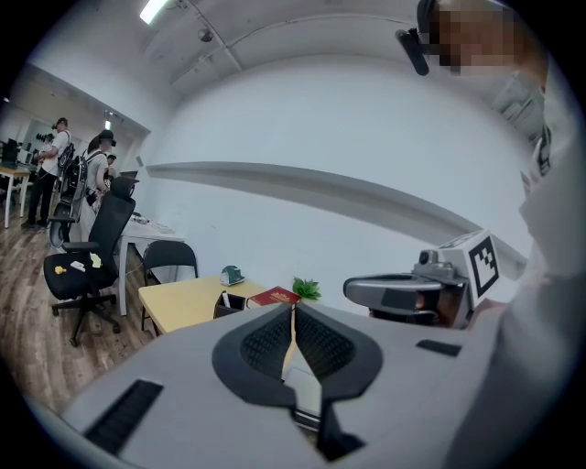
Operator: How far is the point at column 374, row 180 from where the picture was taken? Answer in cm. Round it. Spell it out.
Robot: sixty-one centimetres
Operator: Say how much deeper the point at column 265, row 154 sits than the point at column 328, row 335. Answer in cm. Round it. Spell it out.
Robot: seventy-five centimetres
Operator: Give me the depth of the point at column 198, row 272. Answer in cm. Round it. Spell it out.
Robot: one hundred seven centimetres
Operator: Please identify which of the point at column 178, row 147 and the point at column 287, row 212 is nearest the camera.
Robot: the point at column 287, row 212
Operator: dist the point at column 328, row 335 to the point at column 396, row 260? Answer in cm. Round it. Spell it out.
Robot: eighty-five centimetres
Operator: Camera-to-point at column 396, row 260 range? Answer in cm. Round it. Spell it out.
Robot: sixty-nine centimetres
